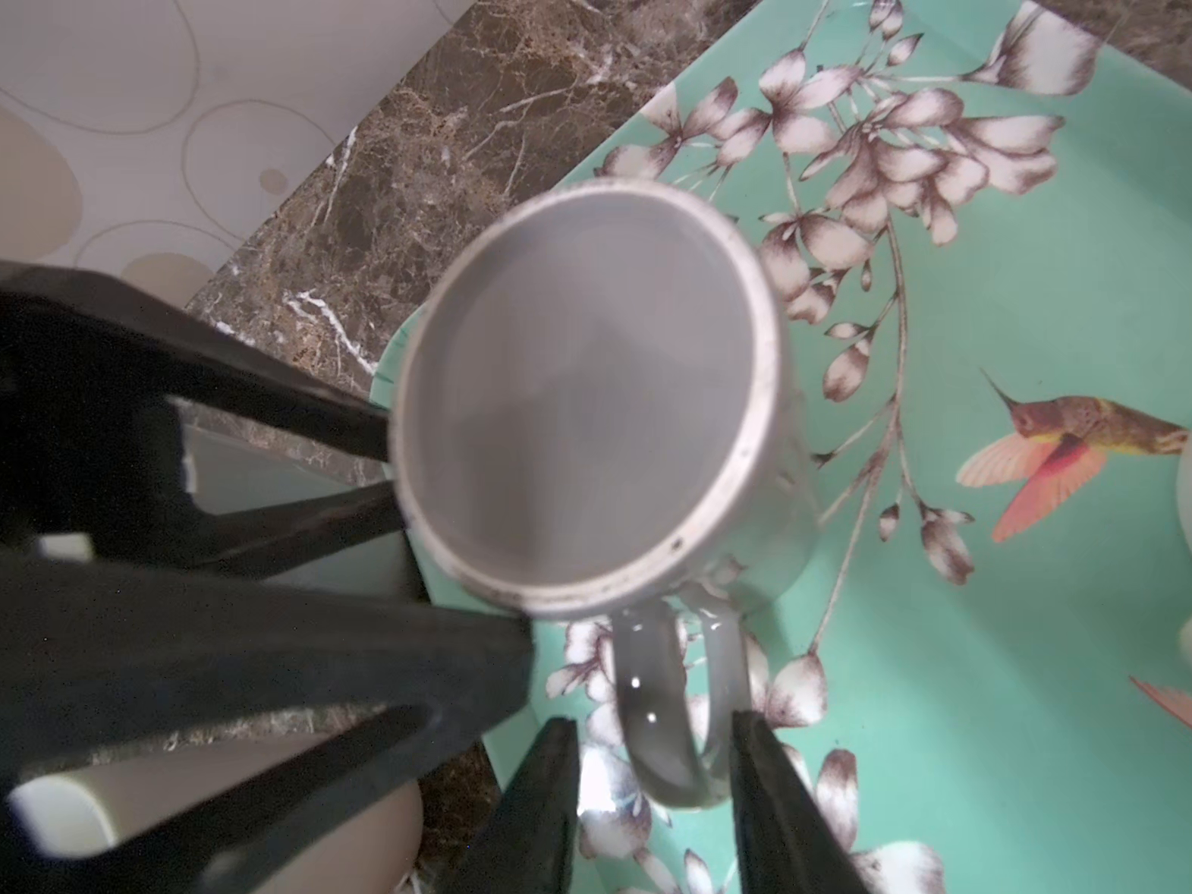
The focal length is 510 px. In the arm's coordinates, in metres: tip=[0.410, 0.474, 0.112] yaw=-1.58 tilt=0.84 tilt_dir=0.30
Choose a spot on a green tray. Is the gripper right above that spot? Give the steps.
Green tray: at (1148, 251)
Spot straight below the gripper: (657, 736)
Gap right in the picture ~ 0.145 m
Gap up in the picture ~ 0.127 m
Picture right, in the arm's axes = (cos(yaw), sin(yaw)) = (cos(-1.58), sin(-1.58)) = (-0.009, -1.000)
Picture up, in the arm's axes = (-sin(yaw), cos(yaw)) = (1.000, -0.009)
Move = gap right * picture right + gap up * picture up = 0.145 * (-0.009, -1.000) + 0.127 * (1.000, -0.009) = (0.126, -0.146) m
Goal = tip + move = (0.410, 0.474) + (0.126, -0.146) = (0.536, 0.328) m
Length of the move = sqrt(0.126**2 + (-0.146)**2) = 0.193 m
Lined up (within 0.02 m)? 0.193 >= 0.02, so no
